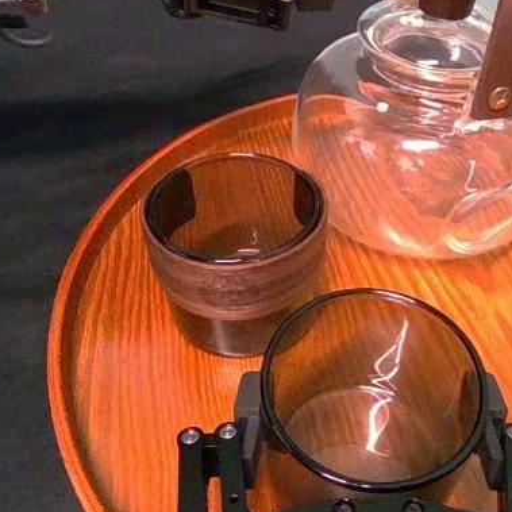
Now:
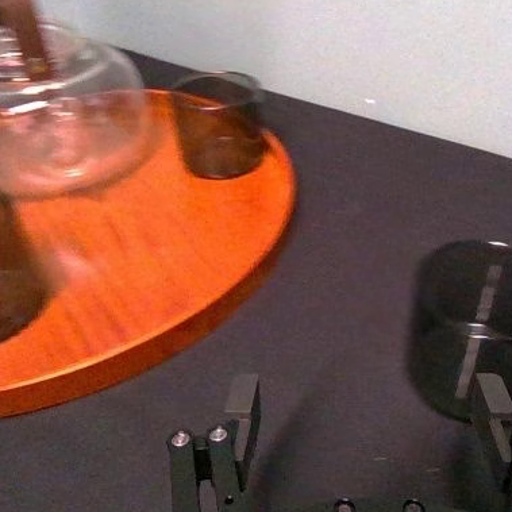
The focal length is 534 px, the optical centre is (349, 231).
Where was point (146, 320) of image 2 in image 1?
out of view
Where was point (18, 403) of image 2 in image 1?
out of view
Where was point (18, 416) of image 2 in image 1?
out of view
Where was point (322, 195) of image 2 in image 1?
out of view
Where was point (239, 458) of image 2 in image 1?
on the gripper
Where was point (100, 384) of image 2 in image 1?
out of view
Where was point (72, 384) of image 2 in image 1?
out of view
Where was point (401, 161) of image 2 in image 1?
out of view
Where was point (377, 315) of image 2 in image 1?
out of view
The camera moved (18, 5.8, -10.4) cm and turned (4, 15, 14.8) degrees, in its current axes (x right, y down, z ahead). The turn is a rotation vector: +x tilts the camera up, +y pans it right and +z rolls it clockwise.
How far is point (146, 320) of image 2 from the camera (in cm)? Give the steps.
In image 1: out of view, so can't triangulate
Depth by eye ≈ 28.6 cm
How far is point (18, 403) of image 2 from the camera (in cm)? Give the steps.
In image 1: out of view, so can't triangulate
Depth by eye ≈ 23.7 cm
